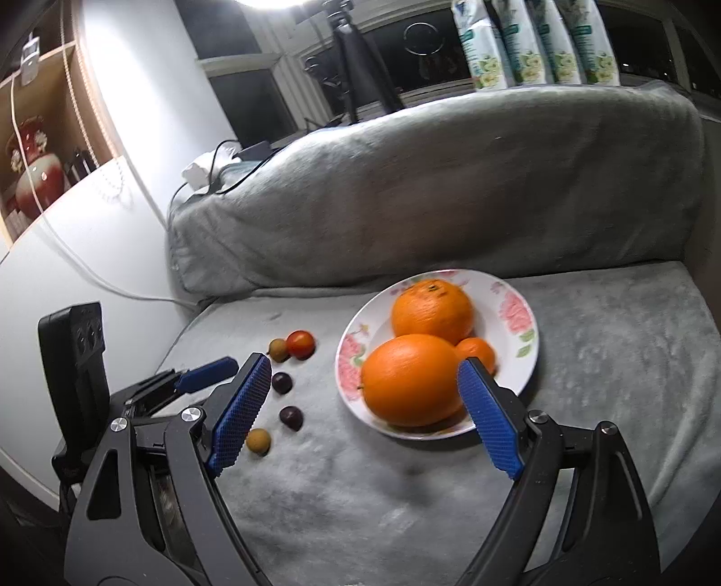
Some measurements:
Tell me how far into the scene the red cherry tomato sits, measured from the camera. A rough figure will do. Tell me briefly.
Somewhere near 304 mm.
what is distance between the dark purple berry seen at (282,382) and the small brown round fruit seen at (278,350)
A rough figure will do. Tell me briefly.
About 48 mm.
